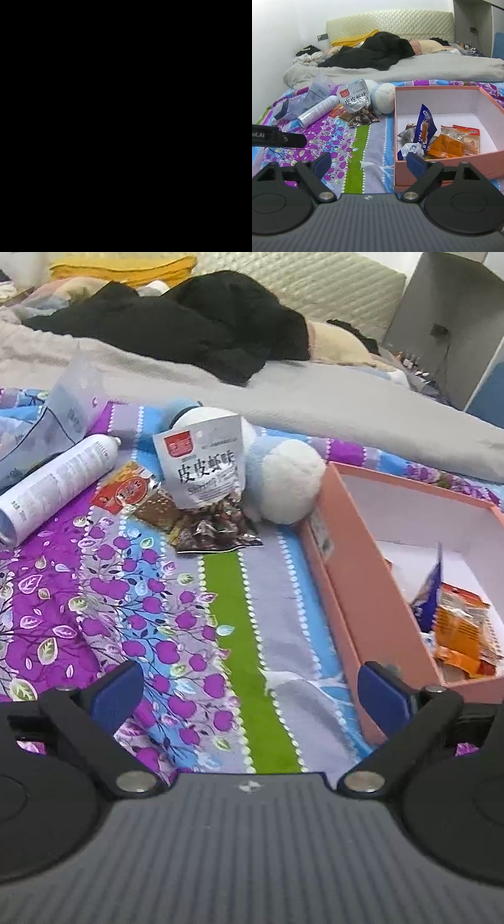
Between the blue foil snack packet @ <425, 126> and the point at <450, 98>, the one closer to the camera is the blue foil snack packet @ <425, 126>.
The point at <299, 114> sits 22.1 inches from the camera.
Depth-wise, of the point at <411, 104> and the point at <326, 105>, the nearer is the point at <411, 104>.
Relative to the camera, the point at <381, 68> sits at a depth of 31.5 inches.
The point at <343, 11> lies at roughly 58.8 inches from the camera.
